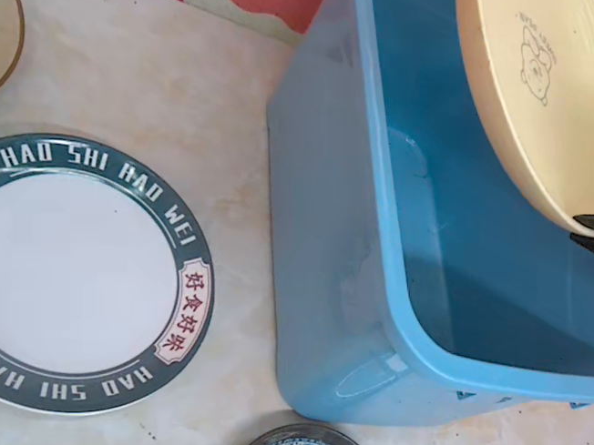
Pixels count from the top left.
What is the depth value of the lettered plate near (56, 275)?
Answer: ~421 millimeters
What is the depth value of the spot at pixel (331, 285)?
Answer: ~393 millimeters
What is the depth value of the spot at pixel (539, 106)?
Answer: ~362 millimeters
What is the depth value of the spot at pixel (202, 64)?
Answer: ~566 millimeters
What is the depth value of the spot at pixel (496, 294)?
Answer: ~513 millimeters
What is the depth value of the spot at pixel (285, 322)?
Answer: ~457 millimeters
